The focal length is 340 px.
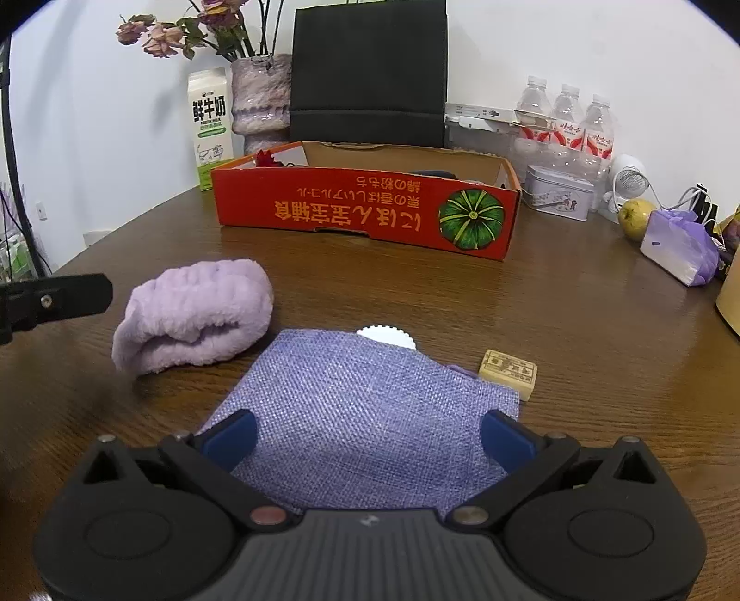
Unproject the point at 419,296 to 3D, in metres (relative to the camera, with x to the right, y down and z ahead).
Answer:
(0.036, -0.027, 0.248)

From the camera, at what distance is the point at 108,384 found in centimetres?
16.9

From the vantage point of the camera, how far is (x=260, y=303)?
0.179 meters

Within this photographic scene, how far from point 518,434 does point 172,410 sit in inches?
6.43

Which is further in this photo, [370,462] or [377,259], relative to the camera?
[377,259]

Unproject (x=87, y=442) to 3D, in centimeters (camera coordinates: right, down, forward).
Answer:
(-15.5, 6.0, 13.3)

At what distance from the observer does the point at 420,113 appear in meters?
0.431

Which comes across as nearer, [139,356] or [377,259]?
[139,356]

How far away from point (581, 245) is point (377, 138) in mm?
336

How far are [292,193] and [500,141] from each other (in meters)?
0.334

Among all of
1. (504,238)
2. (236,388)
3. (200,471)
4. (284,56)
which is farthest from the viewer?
(284,56)

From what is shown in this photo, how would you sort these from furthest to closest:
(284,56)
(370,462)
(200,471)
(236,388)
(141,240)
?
(284,56) → (141,240) → (236,388) → (370,462) → (200,471)

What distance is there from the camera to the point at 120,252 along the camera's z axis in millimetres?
334

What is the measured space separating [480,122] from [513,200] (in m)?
0.253

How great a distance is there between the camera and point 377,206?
0.301 m

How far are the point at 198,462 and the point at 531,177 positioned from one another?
21.24 inches

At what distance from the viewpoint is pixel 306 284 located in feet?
0.848

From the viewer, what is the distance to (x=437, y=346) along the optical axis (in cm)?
20.5

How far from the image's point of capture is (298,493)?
123 mm

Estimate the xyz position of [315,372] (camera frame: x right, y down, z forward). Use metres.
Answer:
(-0.027, 0.019, 0.165)

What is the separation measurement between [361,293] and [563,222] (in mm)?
354

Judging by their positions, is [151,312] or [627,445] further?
[151,312]

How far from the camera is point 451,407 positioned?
153 mm
